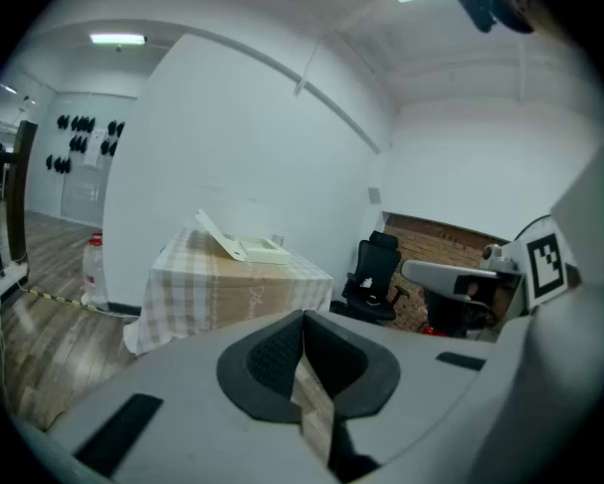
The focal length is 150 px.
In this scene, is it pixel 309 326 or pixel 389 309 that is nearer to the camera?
pixel 309 326

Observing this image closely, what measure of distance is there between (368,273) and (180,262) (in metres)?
1.679

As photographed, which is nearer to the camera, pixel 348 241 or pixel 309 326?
pixel 309 326

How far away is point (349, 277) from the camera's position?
56.79 inches

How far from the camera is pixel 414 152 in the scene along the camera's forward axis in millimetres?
1367

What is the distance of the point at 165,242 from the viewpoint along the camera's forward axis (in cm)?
77.5

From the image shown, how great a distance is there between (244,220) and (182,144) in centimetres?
65.1

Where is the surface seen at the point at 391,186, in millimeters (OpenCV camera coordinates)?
(1075, -659, 1586)

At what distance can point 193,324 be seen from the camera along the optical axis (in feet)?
1.455

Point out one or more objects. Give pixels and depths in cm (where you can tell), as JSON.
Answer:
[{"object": "brick wall", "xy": [445, 236]}, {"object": "ceiling strip light", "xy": [118, 39]}, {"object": "white wall", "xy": [238, 136], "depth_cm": 83.6}]

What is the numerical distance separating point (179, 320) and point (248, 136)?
110.7 centimetres

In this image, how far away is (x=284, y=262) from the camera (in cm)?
77.2

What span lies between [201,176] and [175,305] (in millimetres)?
775

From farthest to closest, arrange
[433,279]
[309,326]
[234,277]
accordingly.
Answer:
[234,277] > [433,279] > [309,326]

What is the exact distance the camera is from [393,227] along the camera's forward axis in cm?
168.5

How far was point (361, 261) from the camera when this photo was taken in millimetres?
1649

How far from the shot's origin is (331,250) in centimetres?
161.2

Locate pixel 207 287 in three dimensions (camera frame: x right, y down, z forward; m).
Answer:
(-0.320, 0.155, 0.449)
